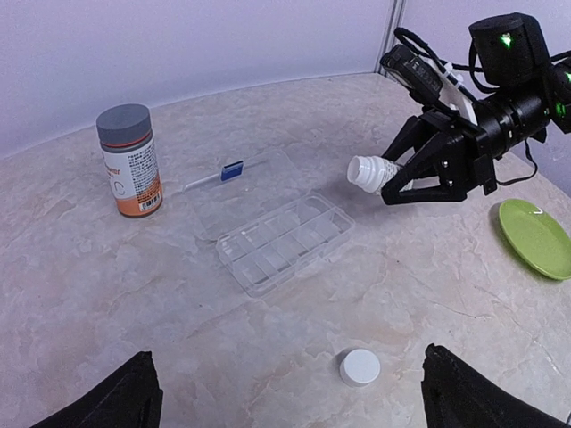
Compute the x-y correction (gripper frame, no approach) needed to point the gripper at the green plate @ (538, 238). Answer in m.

right: 0.358 meters, down: 0.097 meters

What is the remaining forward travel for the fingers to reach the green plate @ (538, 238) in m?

0.233 meters

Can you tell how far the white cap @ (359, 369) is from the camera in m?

0.209 meters

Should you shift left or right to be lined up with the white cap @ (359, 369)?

right

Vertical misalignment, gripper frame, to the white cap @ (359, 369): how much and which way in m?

down: 0.107 meters

